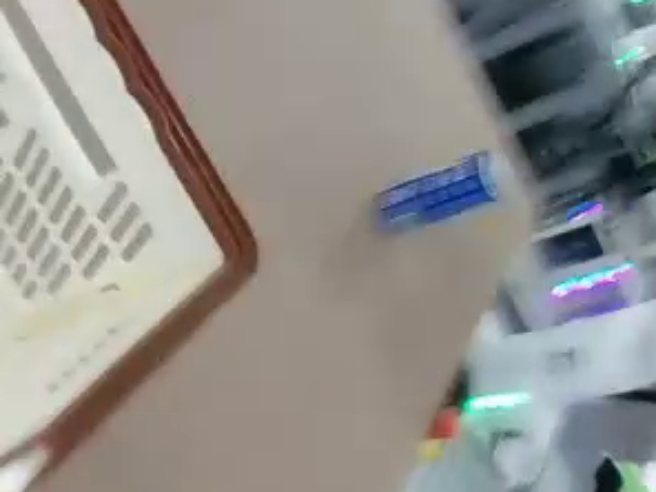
Does the spot at (23, 404) lie farther from the camera than the spot at (621, 94)? Yes or no?

no

Does the spot at (162, 120) lie farther from the camera than the spot at (21, 182)? Yes or no?

no

Does the spot at (76, 67) lie farther from the camera than the spot at (621, 131)? Yes or no?

no

Let me know the depth of the spot at (258, 23). A rough figure will do.

30 inches

Give an estimate of the distance between the spot at (162, 120) and the spot at (76, 67). A rough figure will do.

2 inches

